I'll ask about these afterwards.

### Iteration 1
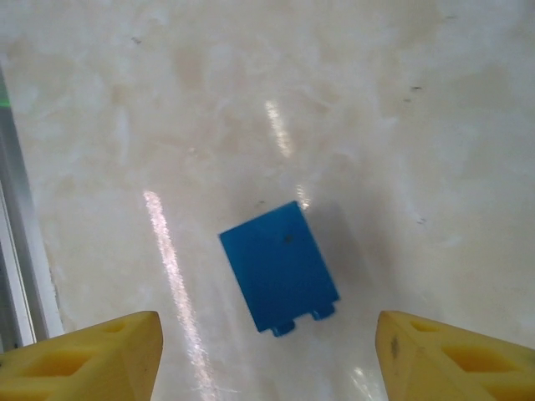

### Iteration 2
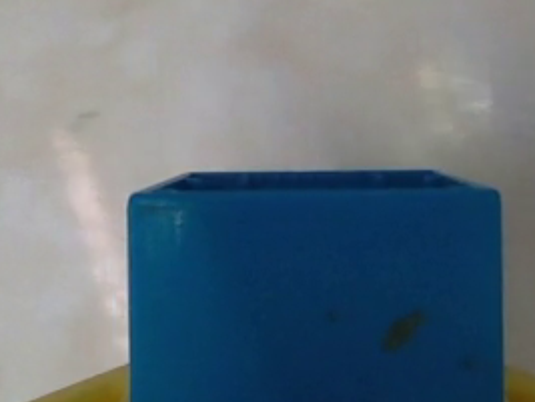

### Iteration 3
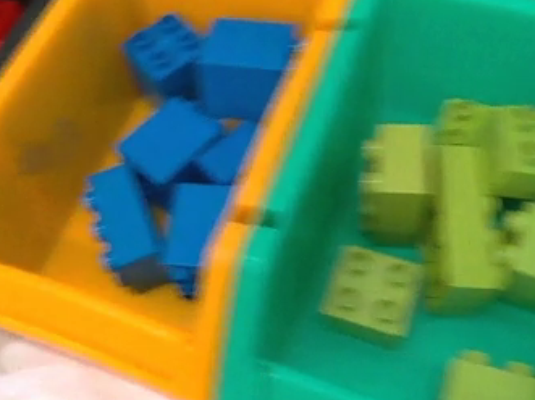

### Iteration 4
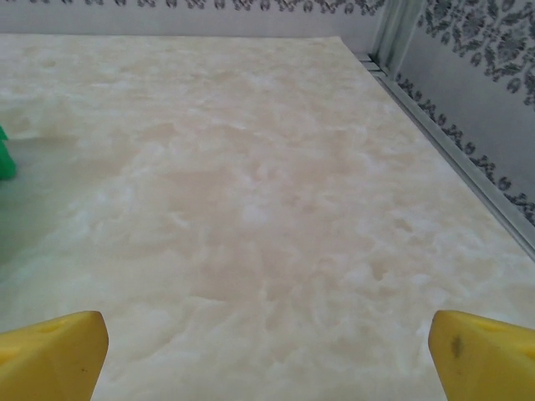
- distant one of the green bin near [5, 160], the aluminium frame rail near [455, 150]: the aluminium frame rail
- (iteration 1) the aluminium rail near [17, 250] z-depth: 16.2 centimetres
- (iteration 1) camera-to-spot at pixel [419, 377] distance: 6.9 centimetres
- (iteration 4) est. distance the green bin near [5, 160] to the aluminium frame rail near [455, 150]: 43.2 centimetres
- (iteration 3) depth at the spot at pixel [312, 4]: 27.6 centimetres
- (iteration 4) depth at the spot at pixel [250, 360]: 16.5 centimetres
